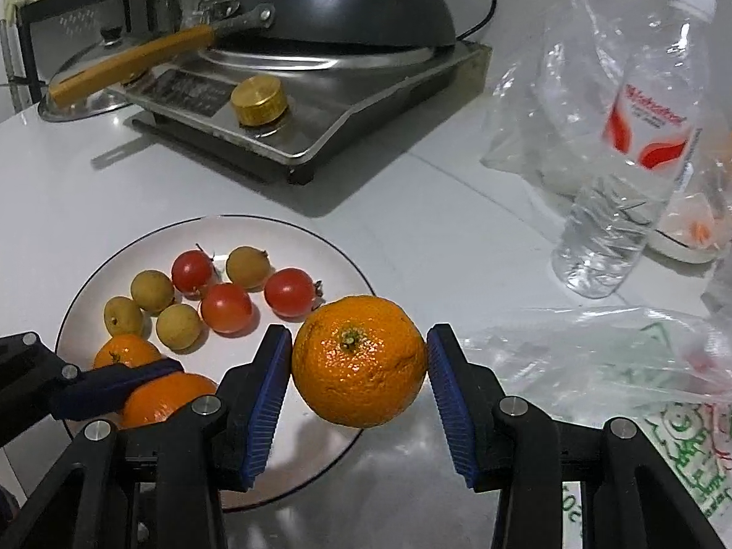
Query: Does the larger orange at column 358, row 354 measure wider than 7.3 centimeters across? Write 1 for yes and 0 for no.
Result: 0
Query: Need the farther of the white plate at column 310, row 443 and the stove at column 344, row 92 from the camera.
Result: The stove lies farther out.
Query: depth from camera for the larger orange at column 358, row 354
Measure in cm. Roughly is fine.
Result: Close to 10 centimeters.
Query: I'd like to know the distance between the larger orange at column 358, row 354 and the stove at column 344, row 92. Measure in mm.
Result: Estimated: 232 millimeters.
